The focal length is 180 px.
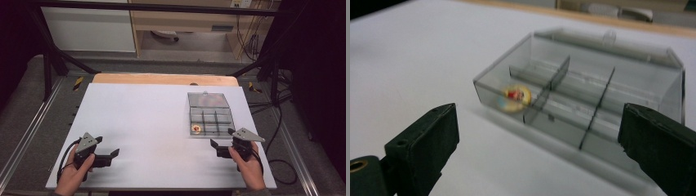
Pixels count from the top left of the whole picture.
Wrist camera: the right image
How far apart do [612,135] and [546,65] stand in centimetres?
13.7

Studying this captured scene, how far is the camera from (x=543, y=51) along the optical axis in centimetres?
26.2

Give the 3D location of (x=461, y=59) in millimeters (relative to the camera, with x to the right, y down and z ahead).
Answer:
(-105, -66, 302)

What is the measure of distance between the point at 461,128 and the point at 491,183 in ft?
0.238

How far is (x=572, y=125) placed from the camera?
0.146 meters

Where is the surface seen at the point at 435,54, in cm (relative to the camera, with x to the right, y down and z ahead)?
(-15.6, -7.7, 31.8)

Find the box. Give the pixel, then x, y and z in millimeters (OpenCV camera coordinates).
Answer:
(595, 94), at (91, -4, 222)

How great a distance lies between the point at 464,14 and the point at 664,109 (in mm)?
469

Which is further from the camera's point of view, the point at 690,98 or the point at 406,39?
the point at 406,39

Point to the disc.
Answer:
(515, 98)

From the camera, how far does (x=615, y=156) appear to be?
0.480 feet

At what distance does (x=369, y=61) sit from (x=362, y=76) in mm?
47

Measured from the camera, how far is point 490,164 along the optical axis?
166 millimetres

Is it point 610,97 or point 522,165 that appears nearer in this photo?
point 522,165

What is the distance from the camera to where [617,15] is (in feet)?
5.287

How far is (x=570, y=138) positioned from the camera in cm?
16.1

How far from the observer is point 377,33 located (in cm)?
40.7

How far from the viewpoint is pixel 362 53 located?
0.339m

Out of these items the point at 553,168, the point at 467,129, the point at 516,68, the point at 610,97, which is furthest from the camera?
the point at 516,68
